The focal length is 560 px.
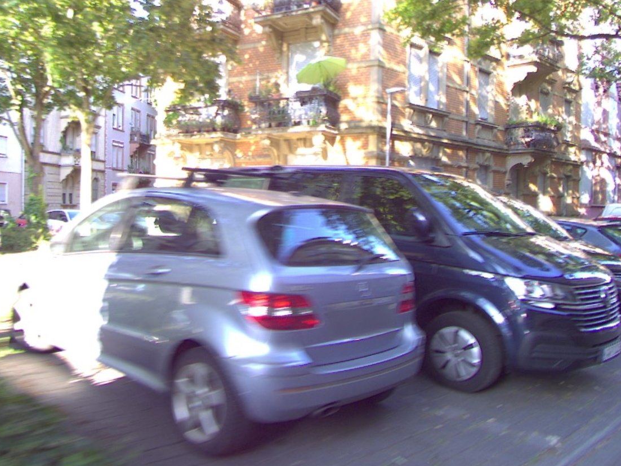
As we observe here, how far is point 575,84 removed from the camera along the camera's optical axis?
2799 centimetres

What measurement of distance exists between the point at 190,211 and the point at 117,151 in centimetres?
4862

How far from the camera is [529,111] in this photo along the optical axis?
2466cm

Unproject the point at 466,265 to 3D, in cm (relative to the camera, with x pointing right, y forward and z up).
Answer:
(131, 505, -27)

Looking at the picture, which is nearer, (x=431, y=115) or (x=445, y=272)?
(x=445, y=272)

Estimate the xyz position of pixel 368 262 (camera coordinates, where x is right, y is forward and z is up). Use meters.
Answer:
(0.36, 3.74, -0.19)

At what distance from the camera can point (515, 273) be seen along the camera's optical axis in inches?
189

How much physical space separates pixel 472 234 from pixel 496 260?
1.06ft

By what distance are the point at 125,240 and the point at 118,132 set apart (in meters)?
48.1

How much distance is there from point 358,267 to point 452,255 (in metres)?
1.74

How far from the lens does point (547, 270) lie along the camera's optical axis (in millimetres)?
4808

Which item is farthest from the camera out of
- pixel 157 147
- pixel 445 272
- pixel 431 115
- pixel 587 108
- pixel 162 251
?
pixel 587 108

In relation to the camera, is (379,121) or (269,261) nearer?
(269,261)

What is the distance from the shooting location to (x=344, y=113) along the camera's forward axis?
17.1m

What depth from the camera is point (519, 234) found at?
525cm

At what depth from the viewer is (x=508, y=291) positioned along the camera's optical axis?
4.82 meters

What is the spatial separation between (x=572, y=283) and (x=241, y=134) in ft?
47.8

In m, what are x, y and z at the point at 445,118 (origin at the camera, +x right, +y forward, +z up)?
(4.40, 19.36, 3.67)

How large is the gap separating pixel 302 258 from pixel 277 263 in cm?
21

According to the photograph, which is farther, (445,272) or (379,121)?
(379,121)

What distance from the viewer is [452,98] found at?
780 inches

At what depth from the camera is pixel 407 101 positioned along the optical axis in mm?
17610

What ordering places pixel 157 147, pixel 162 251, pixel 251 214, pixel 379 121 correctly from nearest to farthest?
pixel 251 214 → pixel 162 251 → pixel 379 121 → pixel 157 147
